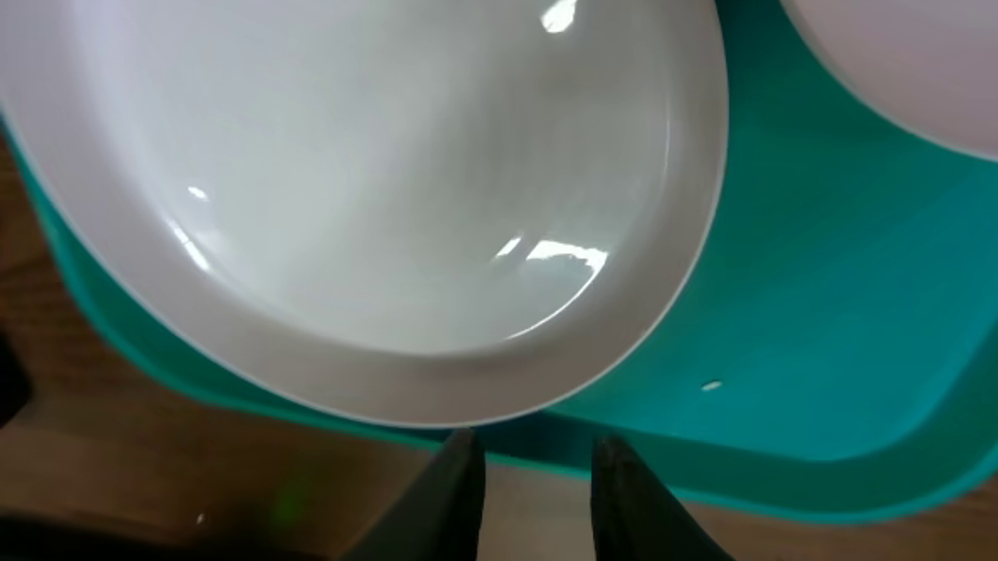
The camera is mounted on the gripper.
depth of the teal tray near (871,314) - 15.9cm
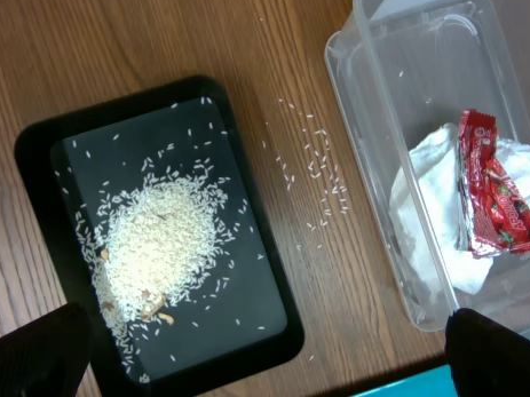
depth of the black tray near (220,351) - 36.9cm
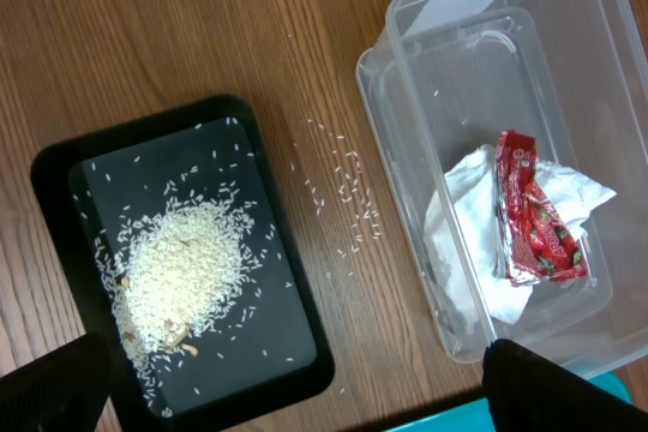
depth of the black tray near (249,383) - 36.9cm
